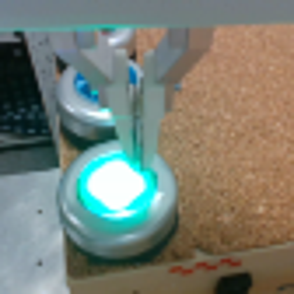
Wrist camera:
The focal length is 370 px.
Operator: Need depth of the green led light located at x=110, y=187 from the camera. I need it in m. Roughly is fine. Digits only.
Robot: 0.20
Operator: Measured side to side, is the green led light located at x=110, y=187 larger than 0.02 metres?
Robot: yes
